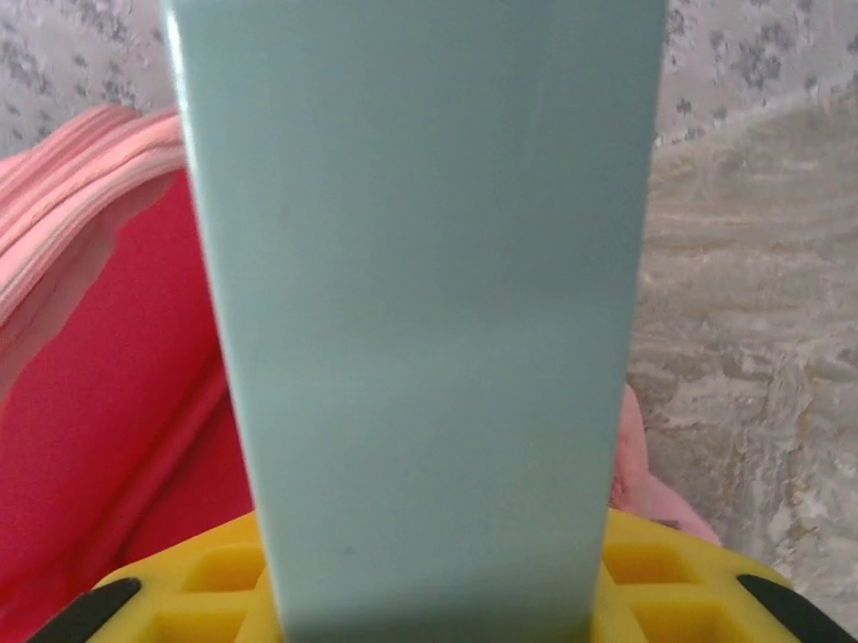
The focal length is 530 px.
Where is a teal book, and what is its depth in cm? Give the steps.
Position in the image: (431, 268)
Edges: (217, 321), (632, 321)
Size in pixels = 632 - 217 = 415 px
Actual size: about 3.8 cm
Depth = focal length * actual size / size in pixels = 530 * 3.8 / 415 = 4.9 cm
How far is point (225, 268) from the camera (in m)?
0.04
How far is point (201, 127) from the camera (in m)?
0.04
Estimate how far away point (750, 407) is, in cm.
28.8
